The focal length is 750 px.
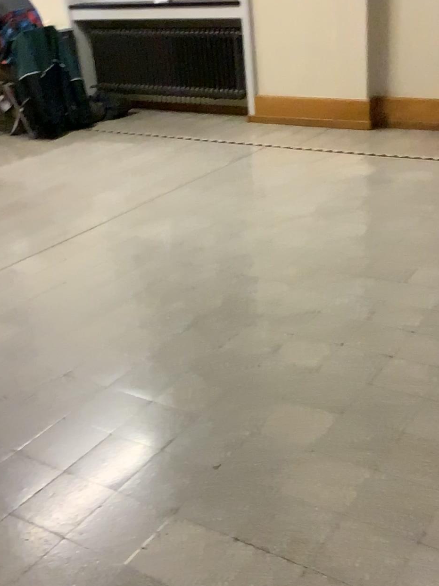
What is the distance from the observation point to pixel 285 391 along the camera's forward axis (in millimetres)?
2461

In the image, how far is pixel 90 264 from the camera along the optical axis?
12.1 feet

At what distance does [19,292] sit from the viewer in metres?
3.45

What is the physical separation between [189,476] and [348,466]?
0.45m

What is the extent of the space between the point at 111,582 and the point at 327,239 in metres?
2.27

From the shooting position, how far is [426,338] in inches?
106

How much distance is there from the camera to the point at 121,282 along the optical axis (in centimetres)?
344

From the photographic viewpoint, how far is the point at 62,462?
2.23m

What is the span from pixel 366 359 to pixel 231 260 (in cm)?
112

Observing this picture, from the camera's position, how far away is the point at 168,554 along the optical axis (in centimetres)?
185

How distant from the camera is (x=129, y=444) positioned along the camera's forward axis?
2.28 metres

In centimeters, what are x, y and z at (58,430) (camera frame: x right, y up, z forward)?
(-50, -43, 238)

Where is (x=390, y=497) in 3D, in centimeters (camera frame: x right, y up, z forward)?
(45, -54, 194)

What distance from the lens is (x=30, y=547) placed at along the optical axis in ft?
6.30

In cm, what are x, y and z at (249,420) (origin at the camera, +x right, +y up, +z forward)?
(9, -39, 233)
